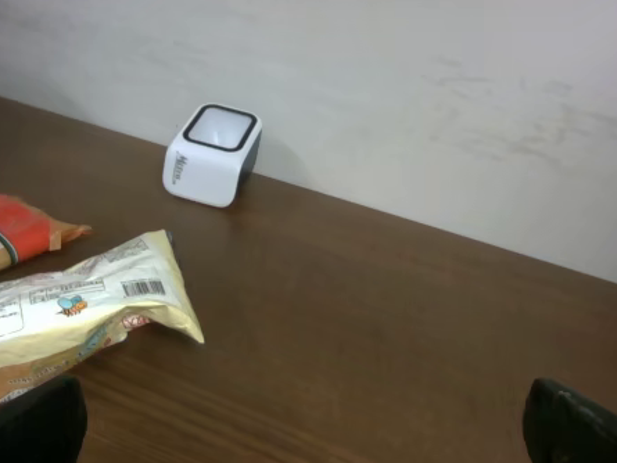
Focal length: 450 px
Estimate the distance between the camera and the spot at pixel 244,426.
A. 289 mm
B. 86 mm
C. 193 mm
D. 129 mm
Answer: A
Please determine how far apart the spot at pixel 461,96 and the spot at pixel 530,226 are.
A. 123 mm
B. 199 mm
Answer: B
Which sits in front relative to the camera, the spot at pixel 208,280 or the spot at pixel 193,333?
A. the spot at pixel 193,333
B. the spot at pixel 208,280
Answer: A
Is the spot at pixel 248,151 at less than 1000 mm from the camera?
A. Yes
B. No
Answer: A
How far from the spot at pixel 248,151 is the spot at pixel 423,215?
A. 590 mm
B. 893 mm
C. 390 mm
D. 258 mm
Answer: D
At what distance from the camera does the spot at pixel 530,226 appear?
A. 4507 mm
B. 1175 mm
C. 600 mm
D. 2301 mm
Answer: C
